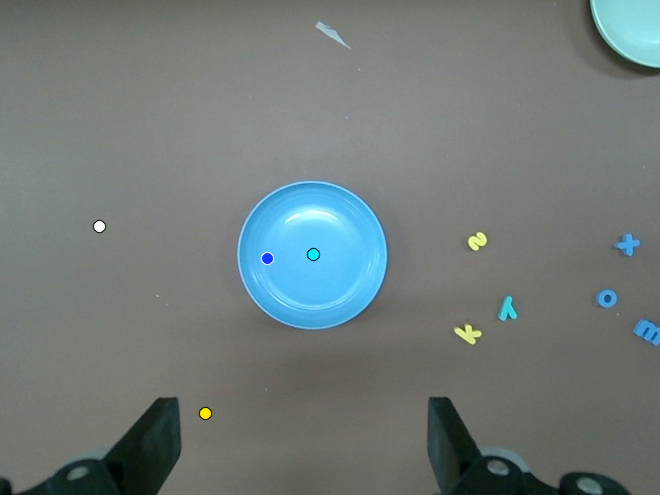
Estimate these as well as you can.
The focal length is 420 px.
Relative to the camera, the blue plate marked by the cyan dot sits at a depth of 57.7 cm.
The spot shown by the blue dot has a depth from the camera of 57.5 cm.
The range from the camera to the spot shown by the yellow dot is 60.5 cm.
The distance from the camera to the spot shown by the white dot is 58.6 cm.
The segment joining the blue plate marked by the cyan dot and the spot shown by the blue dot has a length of 6.2 cm.
